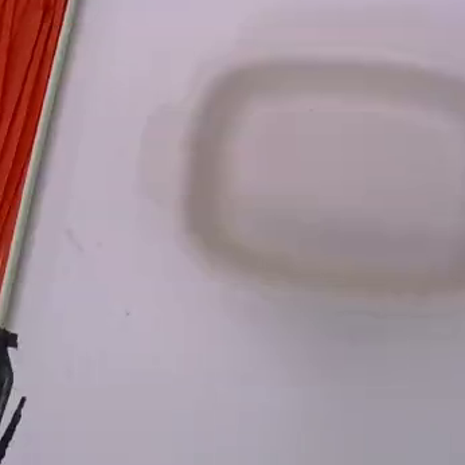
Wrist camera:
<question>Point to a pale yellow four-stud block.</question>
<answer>I don't see the pale yellow four-stud block anywhere in the frame.</answer>
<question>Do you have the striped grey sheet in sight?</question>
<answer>no</answer>
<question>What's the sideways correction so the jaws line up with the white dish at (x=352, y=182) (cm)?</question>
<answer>right: 5.6 centimeters</answer>
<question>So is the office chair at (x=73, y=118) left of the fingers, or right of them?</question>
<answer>I can't find the office chair in this picture.</answer>
